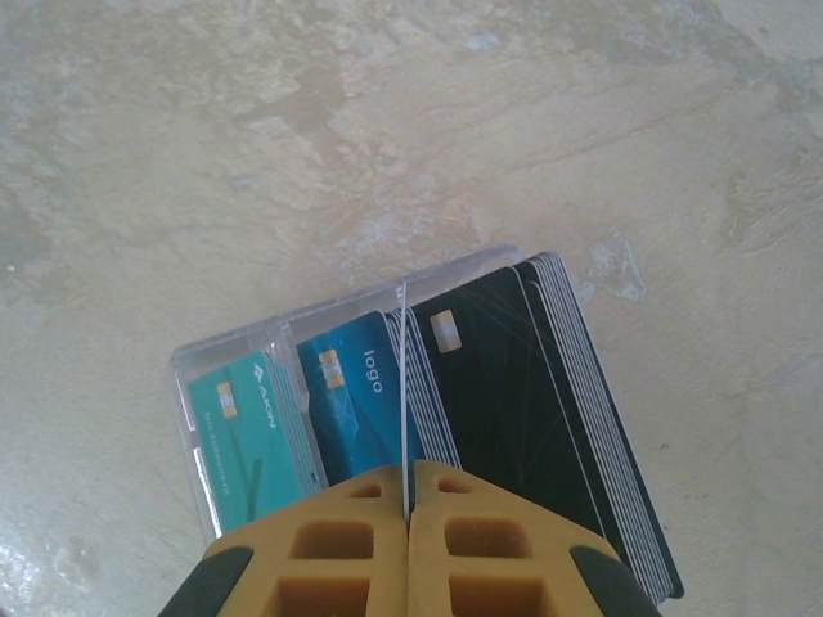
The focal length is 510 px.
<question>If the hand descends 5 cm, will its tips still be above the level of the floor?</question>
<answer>yes</answer>
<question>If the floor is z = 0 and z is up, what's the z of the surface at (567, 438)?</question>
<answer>about 7.4 cm</answer>
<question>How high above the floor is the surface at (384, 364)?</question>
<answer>about 6.0 cm</answer>
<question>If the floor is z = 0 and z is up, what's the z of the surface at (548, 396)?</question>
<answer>about 7.3 cm</answer>
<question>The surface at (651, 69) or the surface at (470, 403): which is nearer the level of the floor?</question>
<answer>the surface at (651, 69)</answer>
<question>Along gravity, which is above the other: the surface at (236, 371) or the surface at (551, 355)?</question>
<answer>the surface at (551, 355)</answer>
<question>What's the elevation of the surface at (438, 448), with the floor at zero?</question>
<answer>about 6.3 cm</answer>
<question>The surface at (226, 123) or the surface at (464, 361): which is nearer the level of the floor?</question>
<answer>the surface at (226, 123)</answer>
